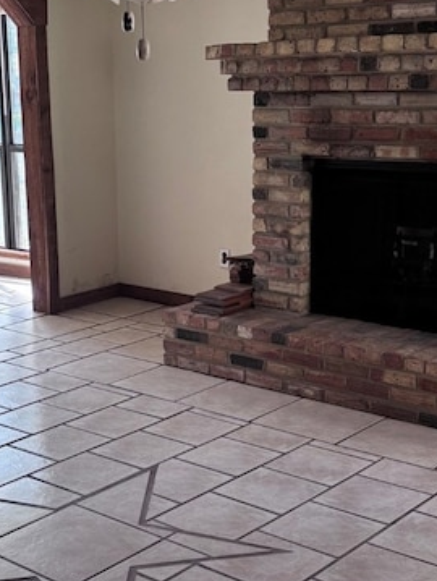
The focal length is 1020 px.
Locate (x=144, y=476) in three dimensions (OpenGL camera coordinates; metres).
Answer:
(-0.28, -0.71, -3.88)

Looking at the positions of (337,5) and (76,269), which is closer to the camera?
(337,5)

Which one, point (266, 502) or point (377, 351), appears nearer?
point (266, 502)

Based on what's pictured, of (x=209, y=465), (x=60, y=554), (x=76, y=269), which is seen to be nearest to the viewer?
(x=60, y=554)

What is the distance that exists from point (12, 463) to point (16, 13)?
3.18 meters

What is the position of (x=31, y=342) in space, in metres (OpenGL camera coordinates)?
(-1.07, -0.30, -5.73)

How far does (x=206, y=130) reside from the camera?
6148 mm

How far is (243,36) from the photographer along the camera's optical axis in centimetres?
586

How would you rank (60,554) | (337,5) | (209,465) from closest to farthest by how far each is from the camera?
1. (60,554)
2. (209,465)
3. (337,5)

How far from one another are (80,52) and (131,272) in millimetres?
1484

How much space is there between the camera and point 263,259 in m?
5.25

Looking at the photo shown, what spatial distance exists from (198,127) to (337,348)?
2109mm

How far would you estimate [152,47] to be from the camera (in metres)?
6.29

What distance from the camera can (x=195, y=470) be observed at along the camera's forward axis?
3949 mm

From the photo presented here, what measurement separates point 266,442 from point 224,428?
0.24 metres

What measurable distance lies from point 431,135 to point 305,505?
183cm

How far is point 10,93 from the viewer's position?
729cm

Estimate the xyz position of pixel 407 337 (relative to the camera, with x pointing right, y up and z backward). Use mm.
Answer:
(850, -212, -4699)

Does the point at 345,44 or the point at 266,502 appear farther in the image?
the point at 345,44

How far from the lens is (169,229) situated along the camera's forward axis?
257 inches

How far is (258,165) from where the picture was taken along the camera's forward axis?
520 centimetres

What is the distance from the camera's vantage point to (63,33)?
6.30 meters

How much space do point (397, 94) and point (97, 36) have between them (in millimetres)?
2561
